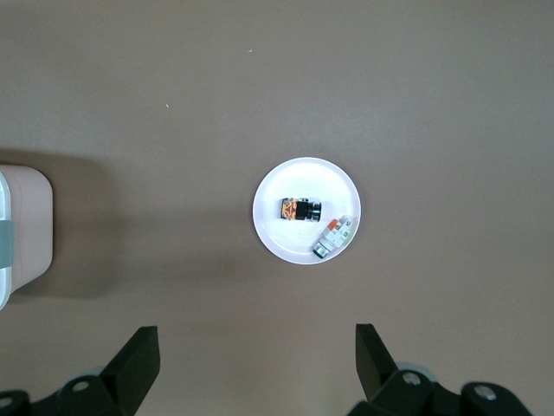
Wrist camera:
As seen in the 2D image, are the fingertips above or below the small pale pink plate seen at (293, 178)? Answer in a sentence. The fingertips appear below the small pale pink plate seen at (293, 178) in the 2D image.
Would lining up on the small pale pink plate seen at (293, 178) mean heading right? yes
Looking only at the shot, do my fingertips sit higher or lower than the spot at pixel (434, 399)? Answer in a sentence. In the shot, the fingertips appear higher than the spot at pixel (434, 399).
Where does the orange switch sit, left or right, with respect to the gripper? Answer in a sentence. I'm going with right.
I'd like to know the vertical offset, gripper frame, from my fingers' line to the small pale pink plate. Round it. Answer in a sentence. Move 6 cm up.
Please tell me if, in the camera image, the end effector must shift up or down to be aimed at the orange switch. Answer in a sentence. It's up.
